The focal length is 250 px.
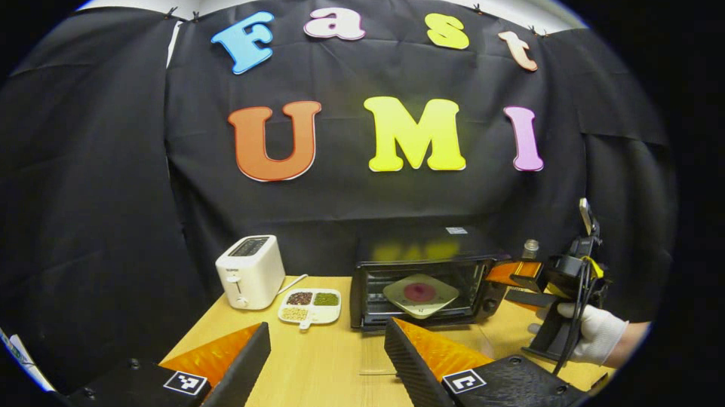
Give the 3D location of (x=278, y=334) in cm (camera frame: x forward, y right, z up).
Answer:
(41.5, -17.1, -31.3)

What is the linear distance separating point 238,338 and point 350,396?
0.314 m

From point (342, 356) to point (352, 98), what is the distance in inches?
30.32

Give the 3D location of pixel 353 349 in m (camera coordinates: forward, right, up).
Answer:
(0.386, -0.008, -0.317)

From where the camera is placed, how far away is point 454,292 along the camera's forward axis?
1.560 feet

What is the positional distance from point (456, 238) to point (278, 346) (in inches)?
18.07

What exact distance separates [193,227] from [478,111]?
1.083m

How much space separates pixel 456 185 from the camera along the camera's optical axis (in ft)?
2.454

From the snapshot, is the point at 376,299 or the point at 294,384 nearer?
the point at 294,384

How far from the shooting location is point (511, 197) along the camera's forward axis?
2.495ft

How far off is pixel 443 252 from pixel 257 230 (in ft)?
1.826

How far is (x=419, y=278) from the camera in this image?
0.554 m

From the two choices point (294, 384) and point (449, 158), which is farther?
point (449, 158)

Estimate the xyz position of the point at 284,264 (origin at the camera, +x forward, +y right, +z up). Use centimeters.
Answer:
(72.6, -24.9, -22.2)

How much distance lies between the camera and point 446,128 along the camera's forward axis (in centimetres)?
72.7

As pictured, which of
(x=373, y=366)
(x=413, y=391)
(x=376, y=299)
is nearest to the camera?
(x=413, y=391)

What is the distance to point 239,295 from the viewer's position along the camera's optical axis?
1.529ft

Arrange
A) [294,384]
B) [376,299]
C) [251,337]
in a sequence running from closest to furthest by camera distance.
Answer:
[251,337], [294,384], [376,299]

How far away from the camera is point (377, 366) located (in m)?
0.338

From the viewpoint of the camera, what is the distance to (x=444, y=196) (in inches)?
29.49

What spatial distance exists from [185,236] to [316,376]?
65.9cm

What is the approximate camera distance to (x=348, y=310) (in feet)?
1.683

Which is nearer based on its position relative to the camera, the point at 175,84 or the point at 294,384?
the point at 294,384
